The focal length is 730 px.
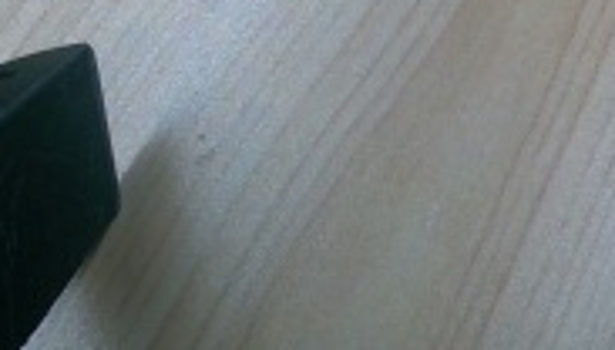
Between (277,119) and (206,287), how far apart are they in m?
0.024

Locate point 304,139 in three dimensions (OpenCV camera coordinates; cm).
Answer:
(0.0, -0.5, 10.0)

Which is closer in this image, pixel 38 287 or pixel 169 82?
pixel 38 287

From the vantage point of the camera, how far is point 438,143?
9.8 centimetres

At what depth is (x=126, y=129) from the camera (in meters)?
0.104

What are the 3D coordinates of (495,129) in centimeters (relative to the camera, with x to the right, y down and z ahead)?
(2.6, -0.6, 9.7)

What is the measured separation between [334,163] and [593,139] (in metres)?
0.035

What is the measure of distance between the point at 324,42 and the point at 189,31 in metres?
0.019

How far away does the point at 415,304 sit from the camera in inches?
3.64

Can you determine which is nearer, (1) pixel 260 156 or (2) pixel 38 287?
(2) pixel 38 287

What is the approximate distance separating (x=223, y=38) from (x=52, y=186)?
0.120 ft

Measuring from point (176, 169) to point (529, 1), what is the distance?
0.180 ft

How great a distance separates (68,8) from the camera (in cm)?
11.1

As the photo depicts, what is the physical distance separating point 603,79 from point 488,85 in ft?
0.053

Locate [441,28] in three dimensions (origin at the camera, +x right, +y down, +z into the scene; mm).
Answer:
(19, -21, 102)

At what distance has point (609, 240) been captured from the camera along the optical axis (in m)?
0.091

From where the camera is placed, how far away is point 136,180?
0.102 m

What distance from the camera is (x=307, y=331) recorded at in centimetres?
9.3

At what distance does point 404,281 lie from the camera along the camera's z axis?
9.3cm

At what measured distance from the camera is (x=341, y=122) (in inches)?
3.95
